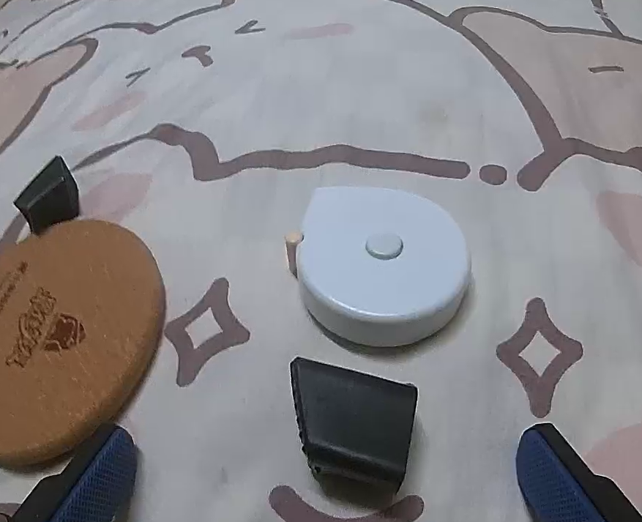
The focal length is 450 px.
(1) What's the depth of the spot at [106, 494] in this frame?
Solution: 8.6 cm
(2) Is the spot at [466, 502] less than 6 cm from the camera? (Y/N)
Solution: N
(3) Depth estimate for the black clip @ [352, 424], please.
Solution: 9.1 cm
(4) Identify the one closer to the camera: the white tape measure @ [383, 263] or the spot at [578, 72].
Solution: the white tape measure @ [383, 263]
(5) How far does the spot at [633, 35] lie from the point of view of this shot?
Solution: 28.0 cm
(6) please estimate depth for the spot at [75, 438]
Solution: 10.5 cm
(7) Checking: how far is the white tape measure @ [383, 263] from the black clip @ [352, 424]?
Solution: 5.0 cm
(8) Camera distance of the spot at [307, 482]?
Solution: 10.1 cm
